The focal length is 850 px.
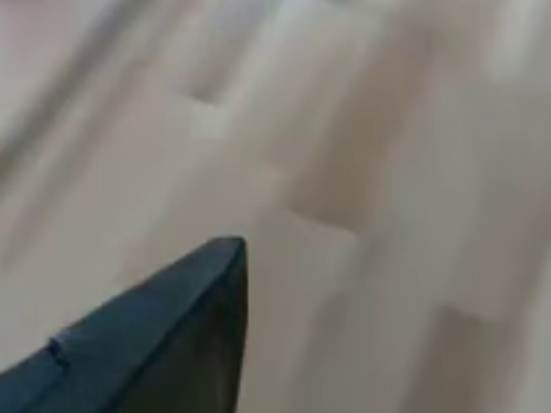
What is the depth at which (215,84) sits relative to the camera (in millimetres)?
444

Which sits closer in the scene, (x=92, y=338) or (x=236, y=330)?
(x=92, y=338)

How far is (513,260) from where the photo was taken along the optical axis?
14.91 inches

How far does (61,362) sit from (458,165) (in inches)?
13.88

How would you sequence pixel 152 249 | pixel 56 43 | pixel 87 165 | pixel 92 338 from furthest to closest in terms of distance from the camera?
pixel 87 165 → pixel 152 249 → pixel 56 43 → pixel 92 338

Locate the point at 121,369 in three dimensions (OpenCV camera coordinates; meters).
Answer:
(-0.012, 0.013, 0.073)

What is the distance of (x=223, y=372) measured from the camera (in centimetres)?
9.6

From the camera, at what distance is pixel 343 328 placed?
0.365 meters

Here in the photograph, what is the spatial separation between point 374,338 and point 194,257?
0.270 m

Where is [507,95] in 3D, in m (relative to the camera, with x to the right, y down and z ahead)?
(0.123, -0.058, 0.433)

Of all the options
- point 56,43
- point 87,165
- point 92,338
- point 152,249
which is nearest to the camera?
point 92,338

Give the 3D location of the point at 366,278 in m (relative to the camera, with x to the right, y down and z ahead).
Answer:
(0.042, 0.031, 0.378)

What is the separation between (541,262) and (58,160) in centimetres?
23.3

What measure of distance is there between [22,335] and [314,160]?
0.151 metres

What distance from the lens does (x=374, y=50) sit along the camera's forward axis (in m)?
0.454

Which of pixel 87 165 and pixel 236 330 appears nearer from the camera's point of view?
pixel 236 330

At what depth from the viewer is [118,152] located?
1.386ft

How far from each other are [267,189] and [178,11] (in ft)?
0.433

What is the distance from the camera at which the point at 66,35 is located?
0.853ft

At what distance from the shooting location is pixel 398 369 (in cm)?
35.3

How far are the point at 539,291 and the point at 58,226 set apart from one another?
0.219 meters

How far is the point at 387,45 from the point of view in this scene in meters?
0.456
